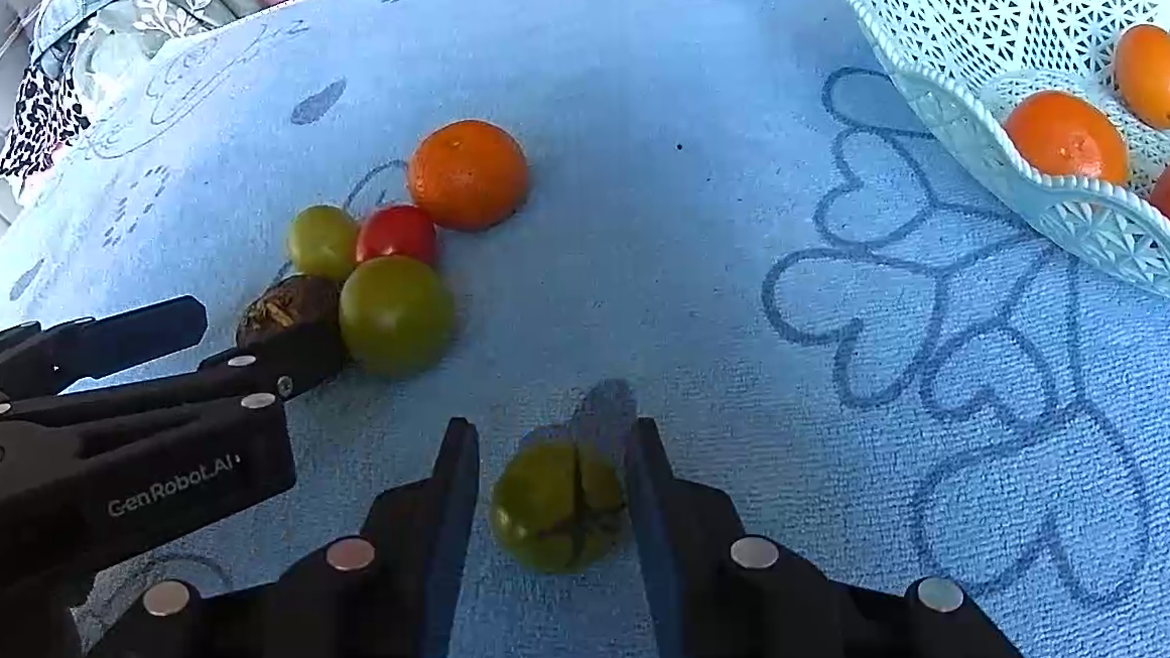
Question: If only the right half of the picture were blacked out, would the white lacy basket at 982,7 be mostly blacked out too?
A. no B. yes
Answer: B.

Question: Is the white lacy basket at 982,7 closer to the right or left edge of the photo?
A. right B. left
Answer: A.

